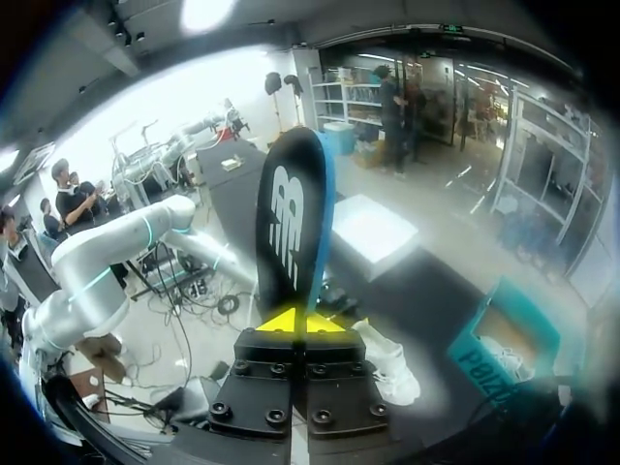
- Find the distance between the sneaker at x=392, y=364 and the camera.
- ~40.1 centimeters.
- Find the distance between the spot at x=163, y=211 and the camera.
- ~46.2 centimeters.
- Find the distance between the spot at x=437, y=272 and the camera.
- ~66.8 centimeters.
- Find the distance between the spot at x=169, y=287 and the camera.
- ~171.1 centimeters.
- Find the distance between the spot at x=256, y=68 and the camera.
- ~326.1 centimeters.
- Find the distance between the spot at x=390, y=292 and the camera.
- ~65.5 centimeters.
